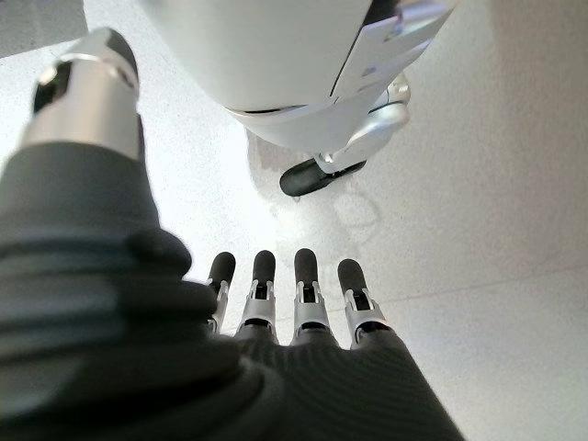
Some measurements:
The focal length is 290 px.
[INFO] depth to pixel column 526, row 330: 674 millimetres
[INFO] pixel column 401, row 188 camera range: 650 millimetres
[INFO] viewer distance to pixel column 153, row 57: 632 millimetres
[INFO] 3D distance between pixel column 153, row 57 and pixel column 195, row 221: 368 millimetres
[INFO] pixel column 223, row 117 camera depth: 637 millimetres
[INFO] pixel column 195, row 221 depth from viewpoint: 648 millimetres
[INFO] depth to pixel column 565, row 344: 676 millimetres
